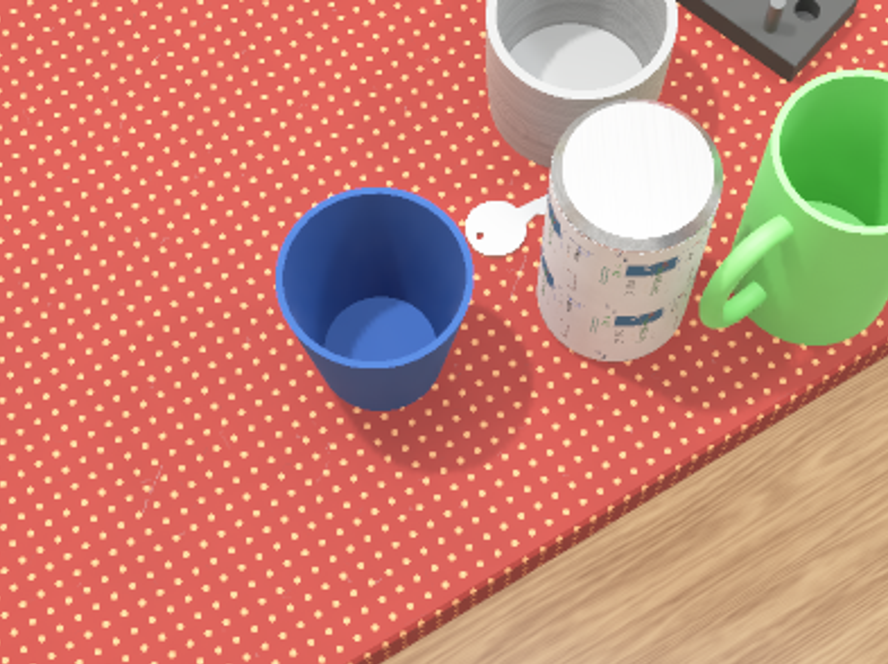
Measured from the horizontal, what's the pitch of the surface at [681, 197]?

0 degrees

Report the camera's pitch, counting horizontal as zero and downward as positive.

68 degrees

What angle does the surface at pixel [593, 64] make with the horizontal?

0 degrees

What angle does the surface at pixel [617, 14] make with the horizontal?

87 degrees

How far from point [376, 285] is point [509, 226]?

69 mm

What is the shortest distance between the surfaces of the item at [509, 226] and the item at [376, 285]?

36 mm

